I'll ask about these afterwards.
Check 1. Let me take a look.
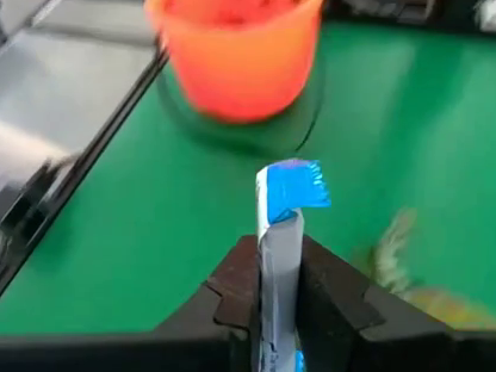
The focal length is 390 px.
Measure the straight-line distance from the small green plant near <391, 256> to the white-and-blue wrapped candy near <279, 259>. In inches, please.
11.0in.

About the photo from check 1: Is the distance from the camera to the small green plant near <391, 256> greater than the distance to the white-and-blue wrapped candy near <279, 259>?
Yes.

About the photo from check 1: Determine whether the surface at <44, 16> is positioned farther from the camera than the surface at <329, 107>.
Yes.

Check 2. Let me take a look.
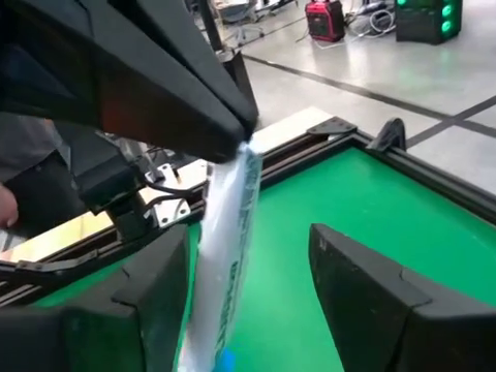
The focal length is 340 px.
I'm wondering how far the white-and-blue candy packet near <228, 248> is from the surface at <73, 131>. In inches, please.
15.1in.

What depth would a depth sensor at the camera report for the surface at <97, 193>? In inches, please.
16.1in.

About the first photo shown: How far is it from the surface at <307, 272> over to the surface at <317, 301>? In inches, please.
0.3in.

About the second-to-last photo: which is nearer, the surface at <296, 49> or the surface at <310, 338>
The surface at <310, 338>.

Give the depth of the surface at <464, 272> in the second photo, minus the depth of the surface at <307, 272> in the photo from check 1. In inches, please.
9.6in.

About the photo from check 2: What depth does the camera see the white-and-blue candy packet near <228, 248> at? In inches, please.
3.5in.

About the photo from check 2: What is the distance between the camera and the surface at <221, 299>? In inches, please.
3.7in.

